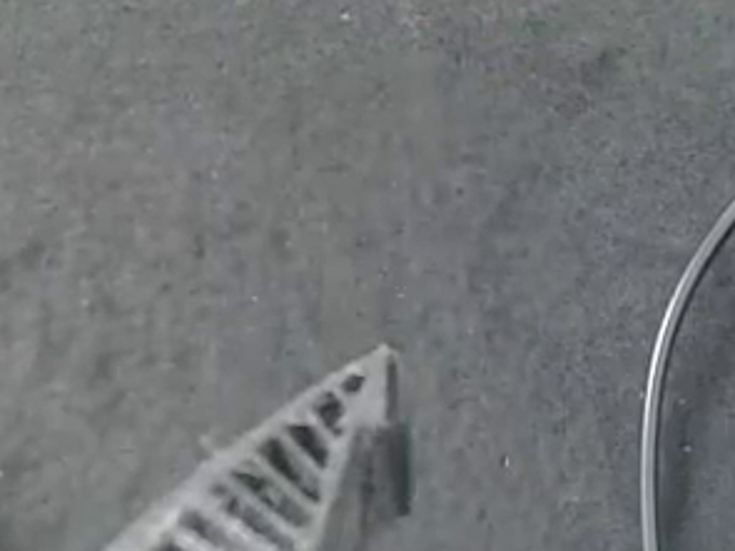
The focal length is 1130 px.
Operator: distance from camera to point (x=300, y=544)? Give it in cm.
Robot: Roughly 10.1 cm
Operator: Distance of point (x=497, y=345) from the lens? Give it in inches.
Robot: Roughly 8.0 in
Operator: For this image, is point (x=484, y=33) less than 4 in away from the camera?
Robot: Nope
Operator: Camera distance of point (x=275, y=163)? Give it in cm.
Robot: Roughly 23.5 cm
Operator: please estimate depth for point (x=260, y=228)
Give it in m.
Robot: Roughly 0.230 m
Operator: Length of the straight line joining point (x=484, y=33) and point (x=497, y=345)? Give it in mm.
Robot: Roughly 70 mm
